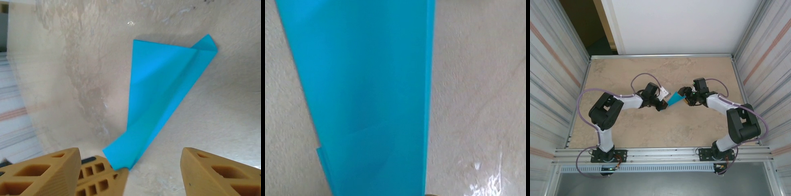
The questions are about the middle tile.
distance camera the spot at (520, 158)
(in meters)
About 0.136 m
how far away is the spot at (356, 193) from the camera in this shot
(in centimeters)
About 11.1 cm
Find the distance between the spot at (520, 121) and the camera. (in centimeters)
About 14.4 cm
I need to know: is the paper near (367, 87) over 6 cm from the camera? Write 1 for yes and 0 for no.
1
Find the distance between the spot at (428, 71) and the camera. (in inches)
About 5.5 in
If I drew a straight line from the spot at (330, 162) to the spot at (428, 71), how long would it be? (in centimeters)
About 6.7 cm
